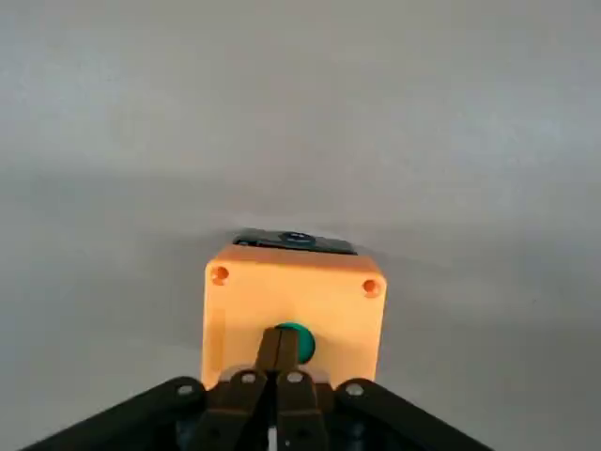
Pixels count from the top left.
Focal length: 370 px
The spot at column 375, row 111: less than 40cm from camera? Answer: Yes
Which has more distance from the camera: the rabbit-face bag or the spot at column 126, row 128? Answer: I don't see the rabbit-face bag anywhere in the frame.
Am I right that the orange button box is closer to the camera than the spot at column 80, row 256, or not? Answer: Yes
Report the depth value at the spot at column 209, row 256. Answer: The distance between the camera and the spot at column 209, row 256 comes out to 23.1cm.
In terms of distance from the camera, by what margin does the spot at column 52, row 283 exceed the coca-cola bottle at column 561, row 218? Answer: I can't see the coca-cola bottle here.
